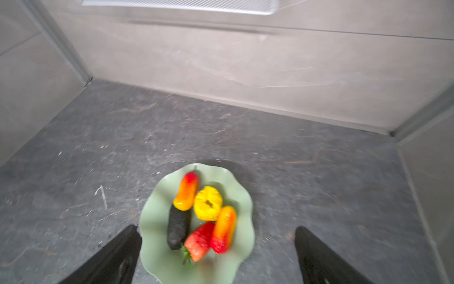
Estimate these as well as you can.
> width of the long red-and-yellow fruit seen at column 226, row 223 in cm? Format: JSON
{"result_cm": 4.0}
